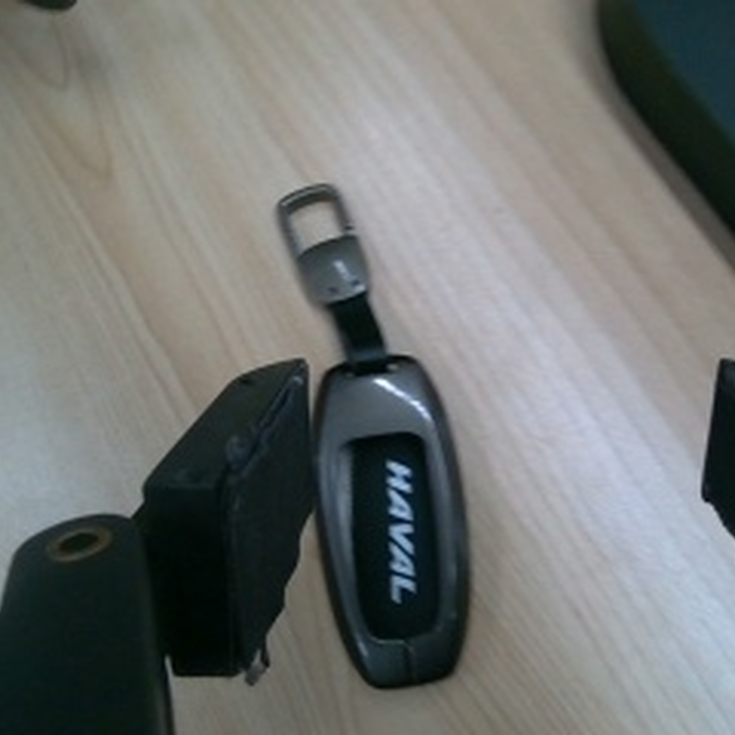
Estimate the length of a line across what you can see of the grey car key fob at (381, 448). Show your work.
Real size ≈ 12.8 cm
Opposite edges: (356, 241), (411, 684)
Size in the image = sqrt((411 - 356)^2 + (684 - 241)^2) = 446 px
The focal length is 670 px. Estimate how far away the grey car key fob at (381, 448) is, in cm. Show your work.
Distance = focal length * real size / size in the image = 670 * 12.8 / 446 = 19.2 cm
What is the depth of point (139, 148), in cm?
22.5
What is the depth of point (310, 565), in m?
0.19
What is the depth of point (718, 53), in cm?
23.6
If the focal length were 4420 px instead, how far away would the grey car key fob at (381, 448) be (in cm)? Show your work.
Distance = focal length * real size / size in the image = 4420 * 12.8 / 446 = 126.9 cm
